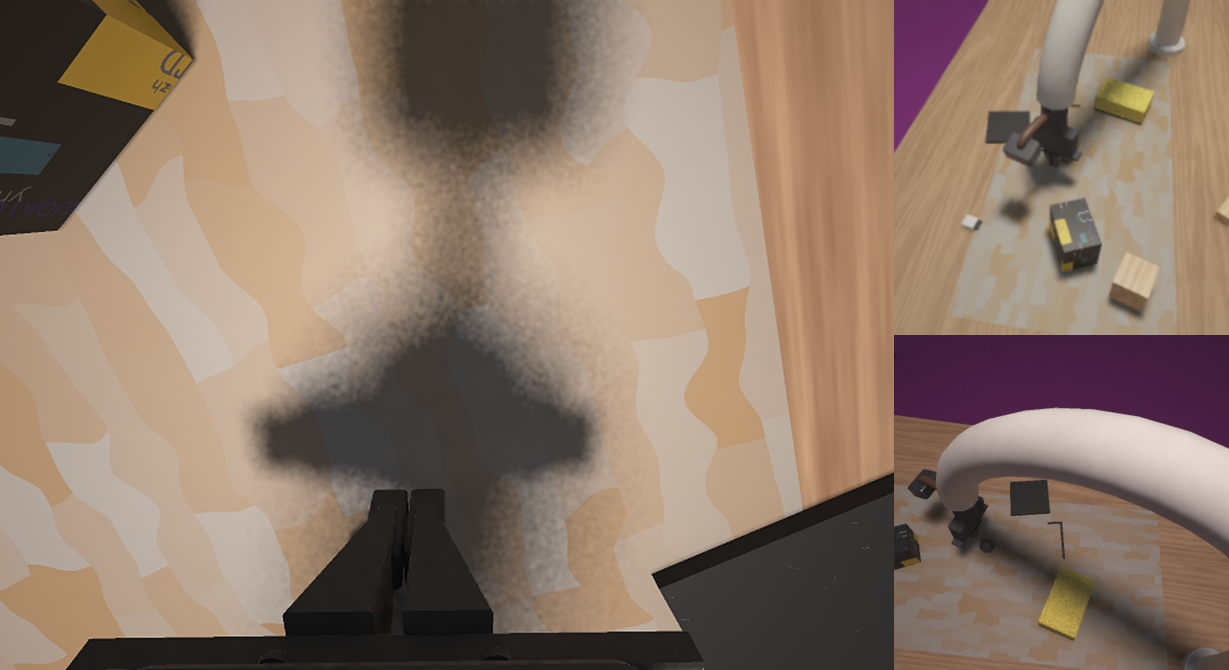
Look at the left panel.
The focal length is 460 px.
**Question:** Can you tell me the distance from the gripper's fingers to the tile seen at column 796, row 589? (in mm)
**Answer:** ~126 millimeters.

